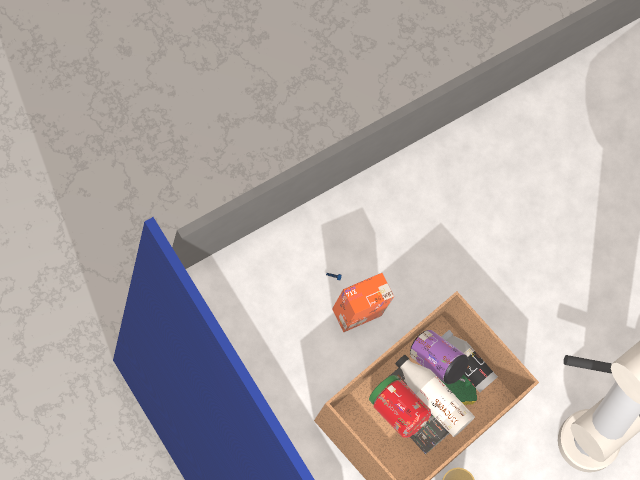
Input: Range to the surface at (606, 349)? No need to be exact. Use a full sentence.
Output: Measured from the camera, the surface at (606, 349) is 16ft away.
Input: Looking at this photo, what's the depth of the jar at (400, 406)? No need to be exact. Use a full sentence.
Output: As far as I can tell, the jar at (400, 406) is 15ft from the camera.
Input: What is the distance between the camera and the box at (362, 302)? No need to be exact. Use a full sentence.
Output: The box at (362, 302) sits 15ft from the camera.
Input: Is the bottle at (436, 396) nearer the camera than the surface at (273, 108), or is it the reverse? Use a full sentence.
Output: Weighing the bottle at (436, 396) against the surface at (273, 108) for camera distance, the nearer is the bottle at (436, 396).
Input: Along the viewing direction, how far away is the surface at (243, 13)? No need to be exact. Use a full sentence.
Output: The surface at (243, 13) lies at roughly 19ft from the camera.
Input: For the log: distance between the bottle at (436, 396) and the surface at (186, 470)? No need to be exact. Use a full sentence.
Output: A straight line from the bottle at (436, 396) to the surface at (186, 470) would be 3ft long.
Input: How far off is the surface at (6, 474) from whoever took this picture? No need to be exact. Use a full sentence.
Output: The surface at (6, 474) is at a depth of 17ft.
